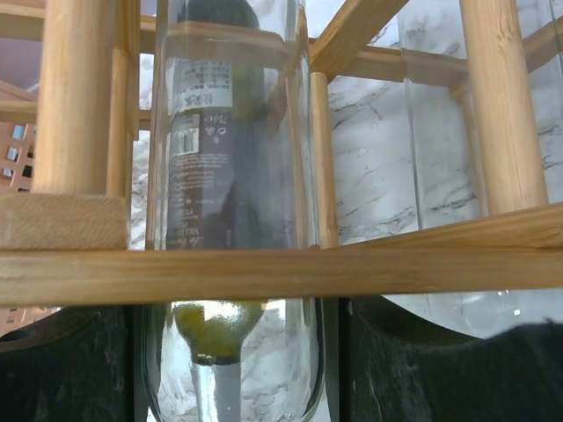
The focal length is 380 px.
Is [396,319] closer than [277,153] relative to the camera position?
Yes

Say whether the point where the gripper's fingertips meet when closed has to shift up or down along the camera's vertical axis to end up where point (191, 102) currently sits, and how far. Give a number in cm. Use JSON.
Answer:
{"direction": "up", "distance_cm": 5.0}

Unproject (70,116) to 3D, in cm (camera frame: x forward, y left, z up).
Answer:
(6.5, 3.8, 1.7)

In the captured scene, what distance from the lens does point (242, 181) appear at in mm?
100

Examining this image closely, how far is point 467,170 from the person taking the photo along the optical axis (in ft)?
0.825

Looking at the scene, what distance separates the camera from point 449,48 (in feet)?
0.867

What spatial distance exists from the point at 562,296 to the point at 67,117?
0.257m

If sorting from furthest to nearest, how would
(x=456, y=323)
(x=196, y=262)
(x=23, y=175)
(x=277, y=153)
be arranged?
(x=23, y=175)
(x=456, y=323)
(x=277, y=153)
(x=196, y=262)

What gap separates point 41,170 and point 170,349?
0.186ft

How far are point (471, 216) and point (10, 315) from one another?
1.267 feet

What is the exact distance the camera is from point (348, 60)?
0.661 feet

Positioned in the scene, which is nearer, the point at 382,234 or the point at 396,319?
the point at 396,319

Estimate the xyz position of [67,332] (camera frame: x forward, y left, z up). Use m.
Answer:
(0.071, 0.042, -0.024)

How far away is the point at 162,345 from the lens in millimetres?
99

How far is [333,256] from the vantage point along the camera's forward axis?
0.234 feet

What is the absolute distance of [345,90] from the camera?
0.970 feet

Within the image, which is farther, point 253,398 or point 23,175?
point 23,175

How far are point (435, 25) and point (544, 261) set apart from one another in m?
0.237

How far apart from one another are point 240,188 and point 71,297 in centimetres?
5.1

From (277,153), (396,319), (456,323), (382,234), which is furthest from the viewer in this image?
(382,234)

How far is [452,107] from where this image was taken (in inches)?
10.21

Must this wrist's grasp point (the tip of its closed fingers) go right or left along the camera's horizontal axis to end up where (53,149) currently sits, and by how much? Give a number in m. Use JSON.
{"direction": "left", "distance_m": 0.024}

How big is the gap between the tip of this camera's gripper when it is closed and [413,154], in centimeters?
16.9

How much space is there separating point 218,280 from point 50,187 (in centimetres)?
3.2

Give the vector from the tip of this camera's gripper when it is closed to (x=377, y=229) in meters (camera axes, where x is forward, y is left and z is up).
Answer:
(0.122, -0.082, 0.007)

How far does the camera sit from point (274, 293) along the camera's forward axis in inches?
2.67

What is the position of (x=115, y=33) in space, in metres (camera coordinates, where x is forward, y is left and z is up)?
(0.078, 0.035, 0.037)
